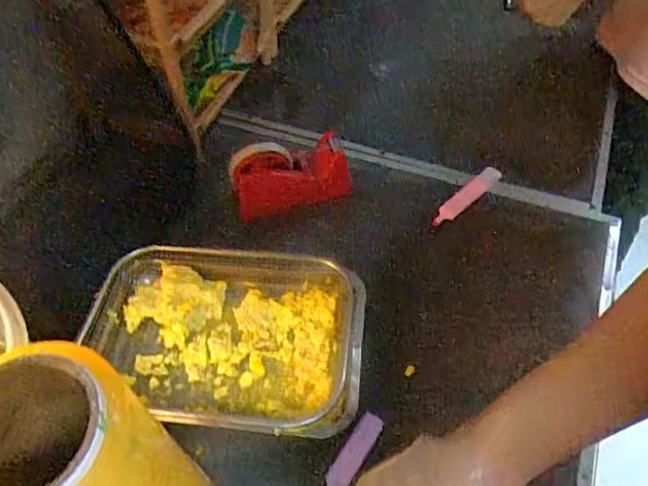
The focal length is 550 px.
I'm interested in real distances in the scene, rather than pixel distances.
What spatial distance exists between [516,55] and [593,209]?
278mm

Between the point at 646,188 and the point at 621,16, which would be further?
the point at 646,188

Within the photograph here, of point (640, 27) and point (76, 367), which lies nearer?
point (76, 367)

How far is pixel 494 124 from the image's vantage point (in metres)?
0.987

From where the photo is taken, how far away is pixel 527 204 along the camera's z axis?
0.764m

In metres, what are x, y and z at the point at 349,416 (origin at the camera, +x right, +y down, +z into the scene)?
(0.027, 0.182, 0.572)

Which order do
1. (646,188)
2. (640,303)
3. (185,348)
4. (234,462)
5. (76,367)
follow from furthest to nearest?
1. (646,188)
2. (185,348)
3. (234,462)
4. (640,303)
5. (76,367)

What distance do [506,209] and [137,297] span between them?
50.2cm

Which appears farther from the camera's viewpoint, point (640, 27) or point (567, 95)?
point (567, 95)

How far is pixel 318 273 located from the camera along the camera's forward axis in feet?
2.176

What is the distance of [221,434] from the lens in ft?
1.812

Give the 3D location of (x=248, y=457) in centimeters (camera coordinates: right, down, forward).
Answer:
(-7.6, 21.6, 54.8)

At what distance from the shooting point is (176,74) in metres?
0.763

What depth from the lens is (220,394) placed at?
23.77 inches

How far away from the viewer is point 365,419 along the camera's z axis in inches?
22.65

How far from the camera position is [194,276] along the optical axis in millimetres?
675

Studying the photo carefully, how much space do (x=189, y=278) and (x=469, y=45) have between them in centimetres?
54.9

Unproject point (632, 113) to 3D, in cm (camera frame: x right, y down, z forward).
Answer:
(49.7, -20.9, 87.9)

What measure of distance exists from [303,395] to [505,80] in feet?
2.041

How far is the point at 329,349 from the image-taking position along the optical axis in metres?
0.614

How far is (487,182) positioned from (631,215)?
1.653 ft

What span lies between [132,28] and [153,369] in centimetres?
42.5

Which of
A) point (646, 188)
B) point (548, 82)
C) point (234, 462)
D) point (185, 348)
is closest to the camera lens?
point (234, 462)
